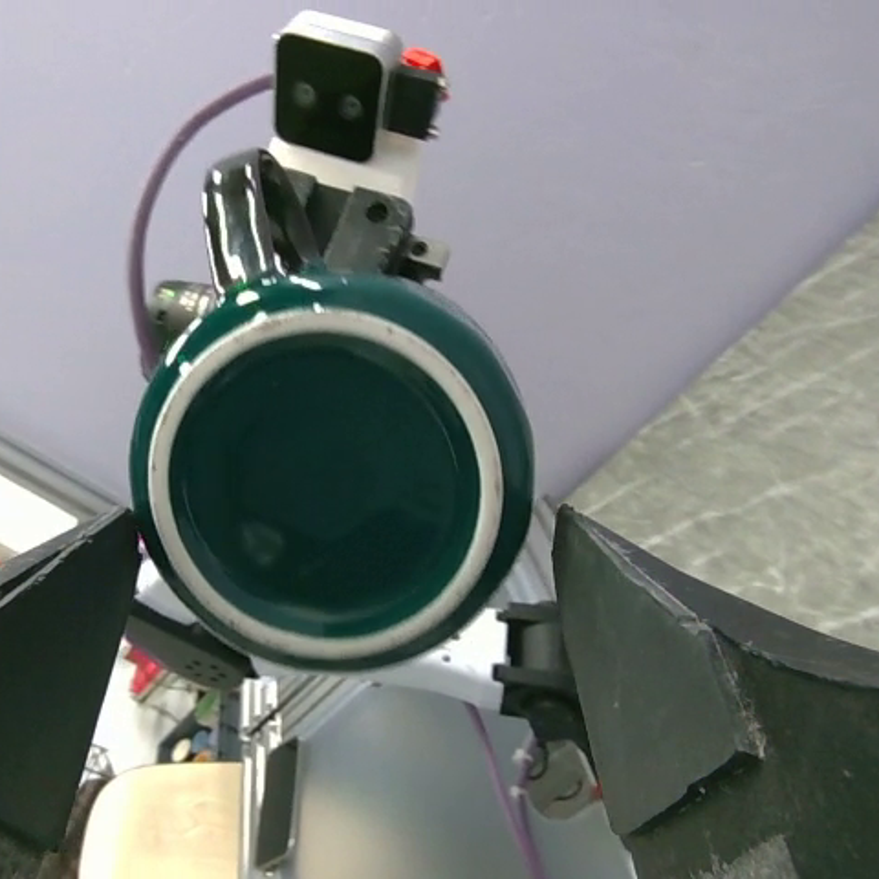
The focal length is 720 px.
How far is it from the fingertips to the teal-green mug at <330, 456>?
About 17 mm
